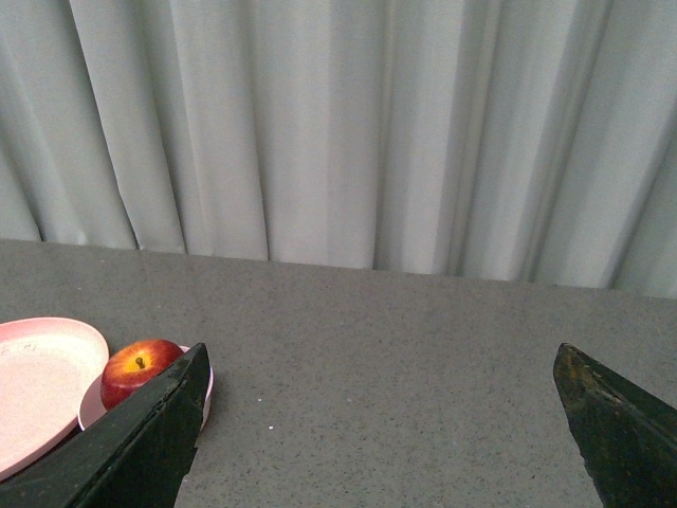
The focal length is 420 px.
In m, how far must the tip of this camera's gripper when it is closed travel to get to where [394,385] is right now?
0.39

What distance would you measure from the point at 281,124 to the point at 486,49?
0.28m

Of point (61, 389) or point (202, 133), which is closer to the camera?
point (61, 389)

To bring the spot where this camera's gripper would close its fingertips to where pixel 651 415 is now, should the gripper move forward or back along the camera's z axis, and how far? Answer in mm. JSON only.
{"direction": "back", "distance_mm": 27}

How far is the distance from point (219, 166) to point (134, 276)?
0.729 feet

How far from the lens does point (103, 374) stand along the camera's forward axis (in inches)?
15.09

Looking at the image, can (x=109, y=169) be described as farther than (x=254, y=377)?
Yes

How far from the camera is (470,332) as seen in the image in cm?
54.6

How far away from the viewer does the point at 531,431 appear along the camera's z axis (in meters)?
0.42

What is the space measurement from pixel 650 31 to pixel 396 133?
1.044 feet

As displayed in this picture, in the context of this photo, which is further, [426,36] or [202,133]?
[202,133]

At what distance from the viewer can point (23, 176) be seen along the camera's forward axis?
68.8 cm

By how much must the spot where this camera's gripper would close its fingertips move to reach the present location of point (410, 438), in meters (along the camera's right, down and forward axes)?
(0.062, 0.153, 0.309)

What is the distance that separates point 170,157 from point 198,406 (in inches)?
24.49

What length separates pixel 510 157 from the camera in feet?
1.93

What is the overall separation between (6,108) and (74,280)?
0.27m

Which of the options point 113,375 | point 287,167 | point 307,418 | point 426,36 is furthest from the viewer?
point 287,167

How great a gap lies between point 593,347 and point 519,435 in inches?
7.50

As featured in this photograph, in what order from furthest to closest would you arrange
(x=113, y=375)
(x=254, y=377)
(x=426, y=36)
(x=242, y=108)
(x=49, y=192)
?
(x=49, y=192) → (x=242, y=108) → (x=426, y=36) → (x=254, y=377) → (x=113, y=375)

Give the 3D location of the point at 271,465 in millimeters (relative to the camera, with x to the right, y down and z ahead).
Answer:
(-62, 190, 386)

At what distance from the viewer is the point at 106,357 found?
473 millimetres

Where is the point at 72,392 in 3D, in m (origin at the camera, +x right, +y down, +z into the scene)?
(-0.290, 0.145, 0.454)

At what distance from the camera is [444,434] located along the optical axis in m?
0.41

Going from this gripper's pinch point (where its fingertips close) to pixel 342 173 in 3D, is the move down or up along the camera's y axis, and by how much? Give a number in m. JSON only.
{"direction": "up", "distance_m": 0.145}

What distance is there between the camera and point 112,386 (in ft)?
1.21

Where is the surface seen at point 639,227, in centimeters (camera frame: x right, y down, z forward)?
(45.6, -4.9, 63.4)

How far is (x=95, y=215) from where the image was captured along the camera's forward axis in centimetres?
68.7
